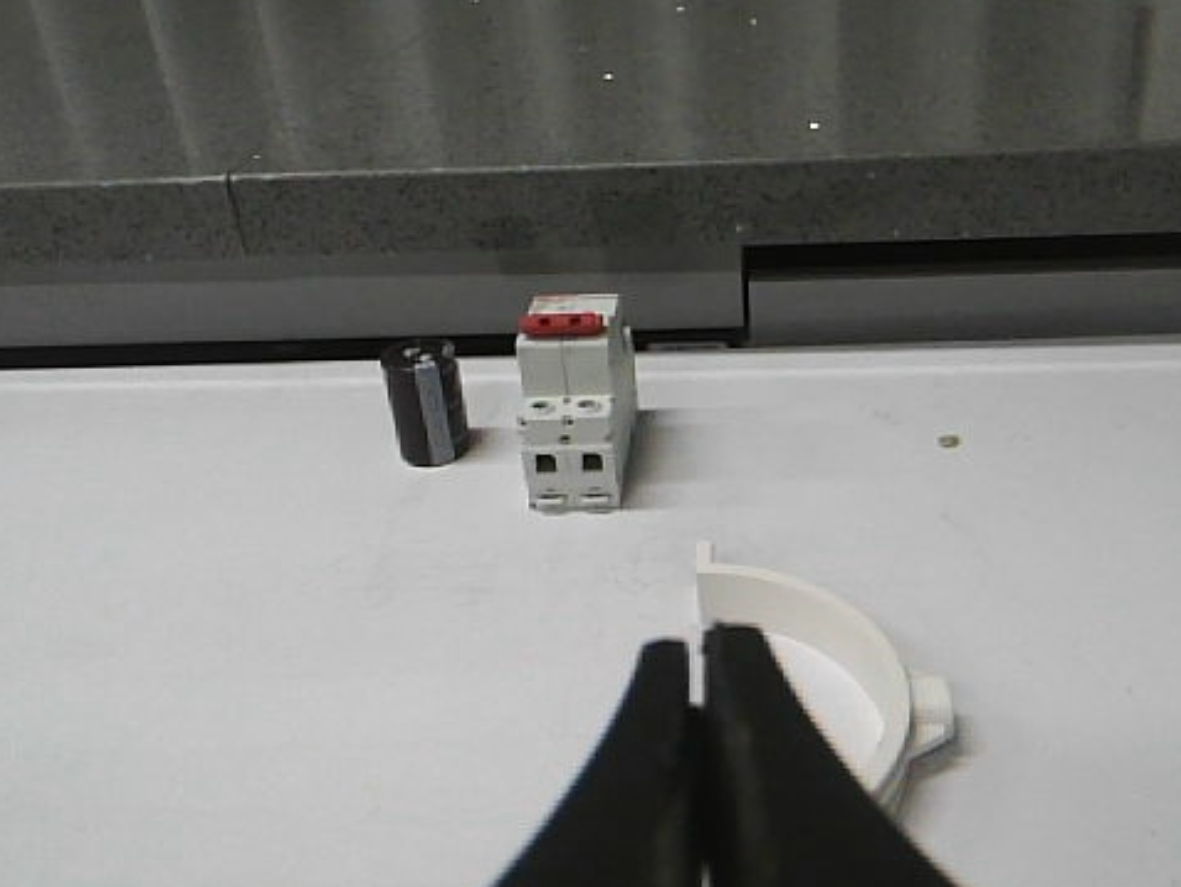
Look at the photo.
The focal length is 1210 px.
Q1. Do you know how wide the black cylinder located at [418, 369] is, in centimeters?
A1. The black cylinder located at [418, 369]: about 2.9 centimeters.

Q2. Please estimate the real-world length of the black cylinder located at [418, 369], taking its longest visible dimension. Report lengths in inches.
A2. Looks like 2.0 inches.

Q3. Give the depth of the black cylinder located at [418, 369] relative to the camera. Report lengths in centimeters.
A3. About 48.6 centimeters.

